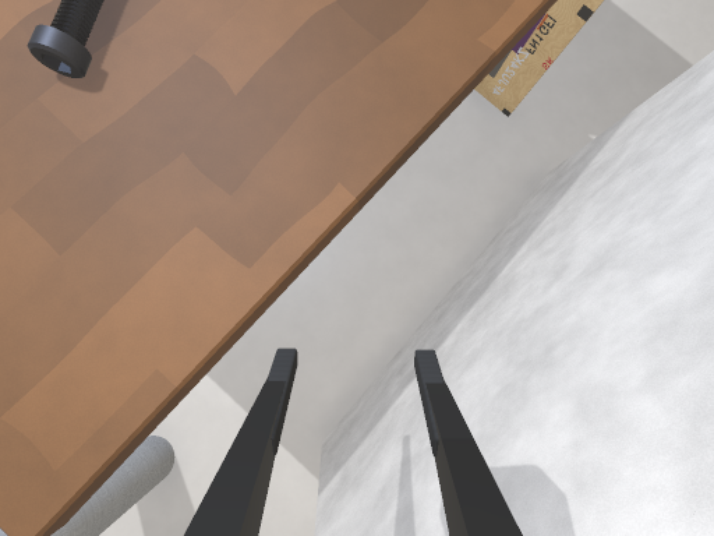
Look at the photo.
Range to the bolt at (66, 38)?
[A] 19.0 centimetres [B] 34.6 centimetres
A
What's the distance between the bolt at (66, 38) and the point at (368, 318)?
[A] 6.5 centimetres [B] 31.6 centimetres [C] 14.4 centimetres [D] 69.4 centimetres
D
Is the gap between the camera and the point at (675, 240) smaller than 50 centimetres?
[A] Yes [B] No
A
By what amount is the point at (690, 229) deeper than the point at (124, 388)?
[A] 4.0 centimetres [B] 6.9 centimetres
B
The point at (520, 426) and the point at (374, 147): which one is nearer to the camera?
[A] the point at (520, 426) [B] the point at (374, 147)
B
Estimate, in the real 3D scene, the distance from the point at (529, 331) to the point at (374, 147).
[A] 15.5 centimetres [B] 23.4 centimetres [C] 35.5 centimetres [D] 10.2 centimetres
B
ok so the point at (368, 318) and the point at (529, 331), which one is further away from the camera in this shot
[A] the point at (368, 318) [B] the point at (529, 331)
A
